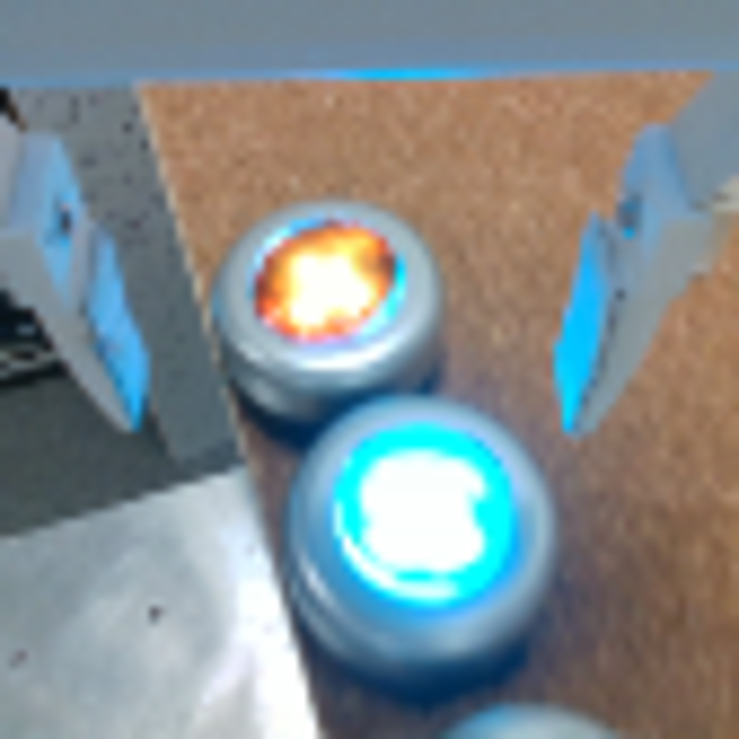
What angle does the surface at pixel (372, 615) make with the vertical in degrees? 56 deg
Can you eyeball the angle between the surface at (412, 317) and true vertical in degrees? 68 deg
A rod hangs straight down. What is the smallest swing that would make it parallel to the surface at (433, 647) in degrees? 45 deg
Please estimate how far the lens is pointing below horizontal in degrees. 58 deg
